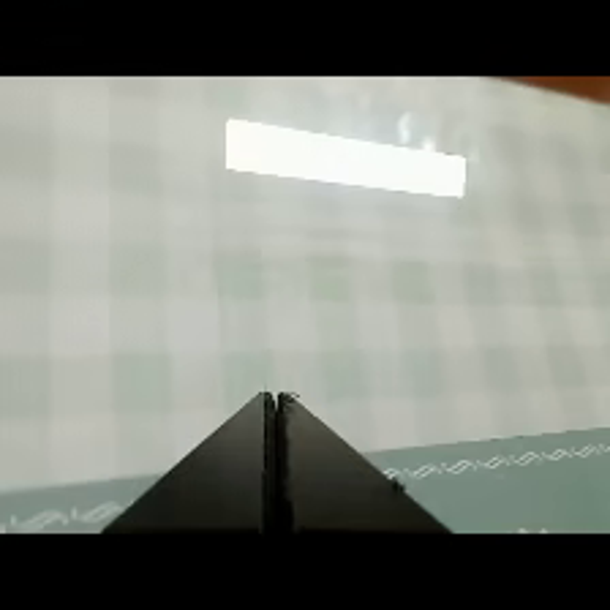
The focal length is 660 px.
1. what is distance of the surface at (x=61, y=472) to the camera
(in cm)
It's 39.9 cm away.
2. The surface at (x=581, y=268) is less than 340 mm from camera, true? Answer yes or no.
No
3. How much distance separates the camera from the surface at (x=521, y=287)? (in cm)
It's roughly 60.9 cm from the lens.
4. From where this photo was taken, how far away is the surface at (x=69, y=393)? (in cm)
That's 41.4 cm.
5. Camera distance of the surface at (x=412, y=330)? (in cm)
Around 54.1 cm.
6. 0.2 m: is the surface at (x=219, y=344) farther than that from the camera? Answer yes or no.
Yes
